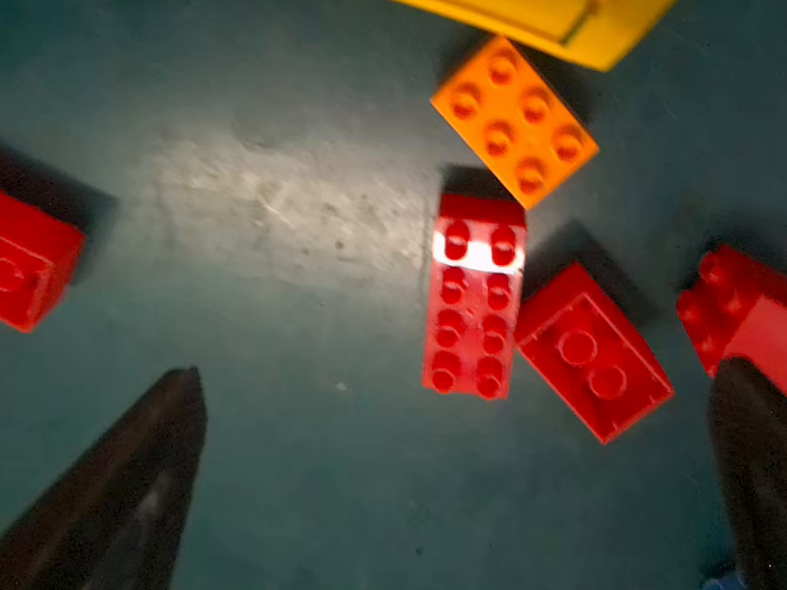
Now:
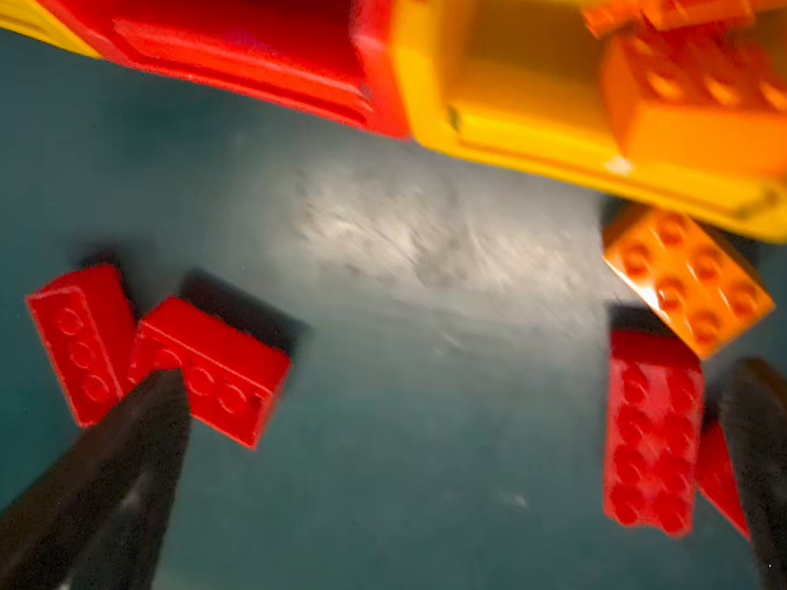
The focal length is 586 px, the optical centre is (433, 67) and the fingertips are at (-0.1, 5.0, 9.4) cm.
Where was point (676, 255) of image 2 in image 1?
[504, 95]
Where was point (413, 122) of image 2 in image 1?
out of view
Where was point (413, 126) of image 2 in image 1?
out of view
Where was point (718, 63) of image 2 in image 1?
out of view
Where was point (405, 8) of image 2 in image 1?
out of view
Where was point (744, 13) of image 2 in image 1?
out of view
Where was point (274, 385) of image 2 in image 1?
[61, 260]
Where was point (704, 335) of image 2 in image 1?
[529, 183]
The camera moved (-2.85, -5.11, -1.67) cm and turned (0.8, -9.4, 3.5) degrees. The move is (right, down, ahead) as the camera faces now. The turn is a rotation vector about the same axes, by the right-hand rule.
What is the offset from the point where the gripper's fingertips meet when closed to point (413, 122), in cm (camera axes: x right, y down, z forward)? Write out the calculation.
Match in image 1: out of view, so can't triangulate
Depth by eye ≈ 17.7 cm
Right of the camera = (x - centre x) * depth / focal length = (413 - 433) * 17.7 / 586 = -0.6 cm
Down from the camera = (y - centre y) * depth / focal length = (122 - 67) * 17.7 / 586 = 1.7 cm
Offset = (right, down, depth) - fingertips = (-0.6, 1.7, 17.7) - (-0.1, 5.0, 9.4) = (-0.5, -3.3, 8.3) cm
Between the fingers? no
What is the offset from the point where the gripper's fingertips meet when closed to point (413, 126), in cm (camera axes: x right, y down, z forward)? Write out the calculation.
Match in image 1: out of view, so can't triangulate
Depth by eye ≈ 18.1 cm
Right of the camera = (x - centre x) * depth / focal length = (413 - 433) * 18.1 / 586 = -0.6 cm
Down from the camera = (y - centre y) * depth / focal length = (126 - 67) * 18.1 / 586 = 1.8 cm
Offset = (right, down, depth) - fingertips = (-0.6, 1.8, 18.1) - (-0.1, 5.0, 9.4) = (-0.5, -3.2, 8.7) cm
Between the fingers? no
